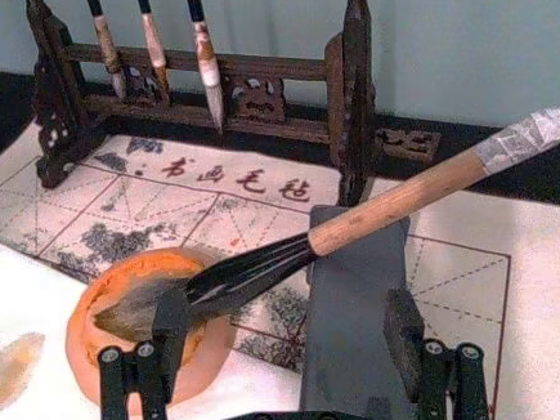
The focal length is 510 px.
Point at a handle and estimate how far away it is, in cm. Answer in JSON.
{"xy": [543, 129], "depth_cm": 18.7}
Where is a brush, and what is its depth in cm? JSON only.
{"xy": [112, 62], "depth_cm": 37.0}
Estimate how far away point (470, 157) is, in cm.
20.0
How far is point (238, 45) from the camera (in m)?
0.491
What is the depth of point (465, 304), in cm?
28.2
